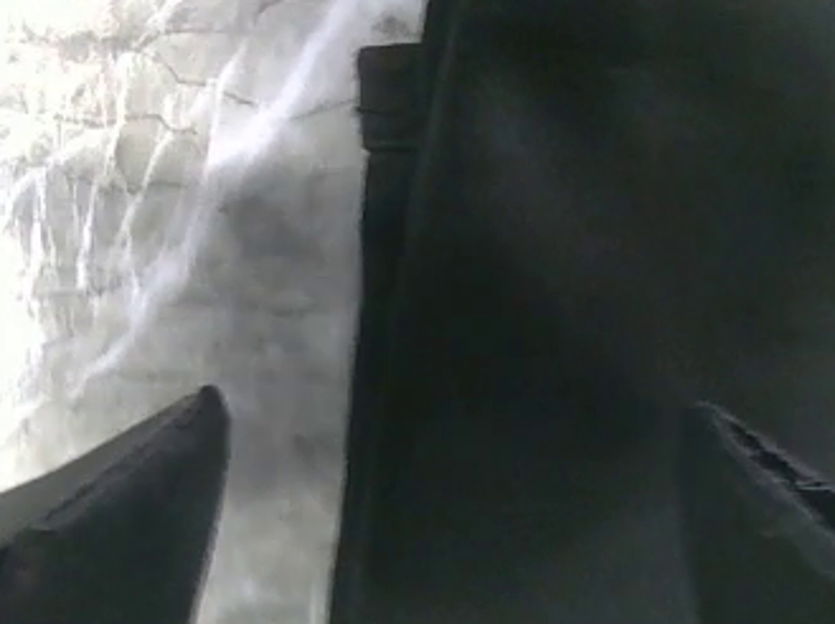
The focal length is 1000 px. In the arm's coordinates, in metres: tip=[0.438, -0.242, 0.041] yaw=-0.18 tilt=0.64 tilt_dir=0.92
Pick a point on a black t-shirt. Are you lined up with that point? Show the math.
Black t-shirt: pixel (823, 196)
Where the gripper would land if it went straight down: (421, 380)
Gap right in the picture ≈ 0.067 m
Gap up in the picture ≈ 0.028 m
Picture right, in the arm's axes = (cos(yaw), sin(yaw)) = (cos(-0.18), sin(-0.18)) = (0.984, -0.179)
Picture up, in the arm's axes = (-sin(yaw), cos(yaw)) = (0.179, 0.984)
Move = gap right * picture right + gap up * picture up = 0.067 * (0.984, -0.179) + 0.028 * (0.179, 0.984) = (0.071, 0.016) m
New position = tip + move = (0.438, -0.242) + (0.071, 0.016) = (0.509, -0.226) m
Distance to move = sqrt(0.071^2 + 0.016^2) = 0.073 m
Lined up (within 0.02 m)? 0.073 >= 0.02, so no
